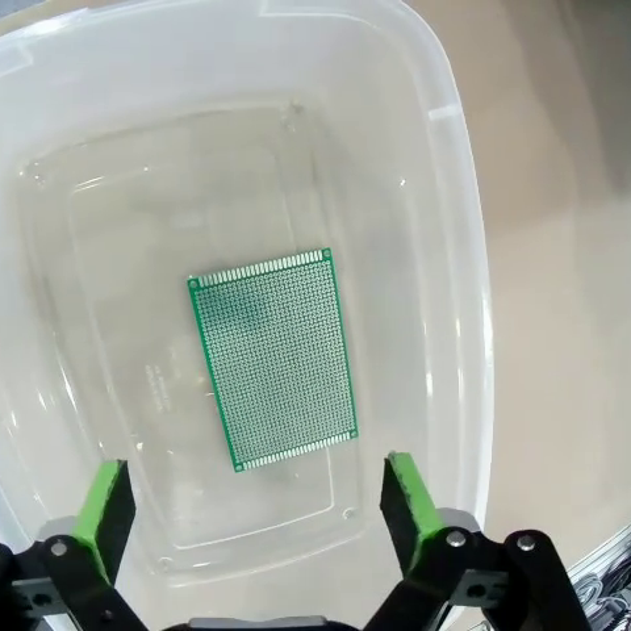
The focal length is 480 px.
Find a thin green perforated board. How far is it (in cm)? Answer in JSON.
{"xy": [266, 316], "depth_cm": 25.6}
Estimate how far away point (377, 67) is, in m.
0.16
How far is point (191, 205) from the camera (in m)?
0.24
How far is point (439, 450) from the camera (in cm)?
21.9
